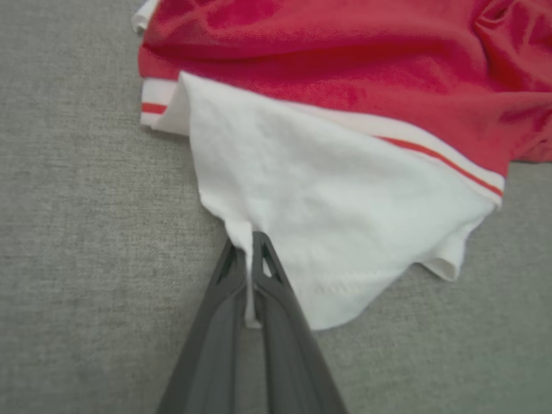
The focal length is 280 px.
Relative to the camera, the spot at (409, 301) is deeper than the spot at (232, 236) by 2 centimetres.
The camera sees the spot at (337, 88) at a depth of 13 centimetres.
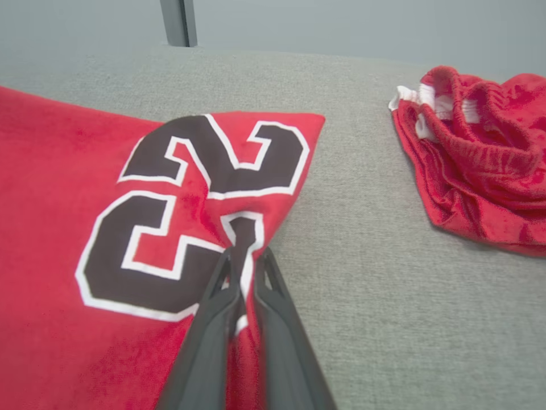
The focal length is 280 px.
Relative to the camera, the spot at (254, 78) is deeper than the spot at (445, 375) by 15 centimetres.
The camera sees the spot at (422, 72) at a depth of 32 centimetres.
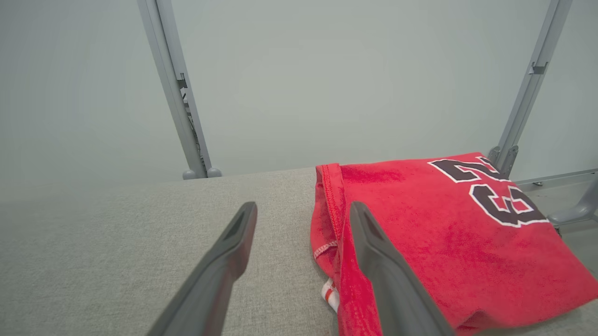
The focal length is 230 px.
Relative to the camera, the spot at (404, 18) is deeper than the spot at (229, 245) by 48 centimetres.
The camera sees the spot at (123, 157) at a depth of 65 centimetres.
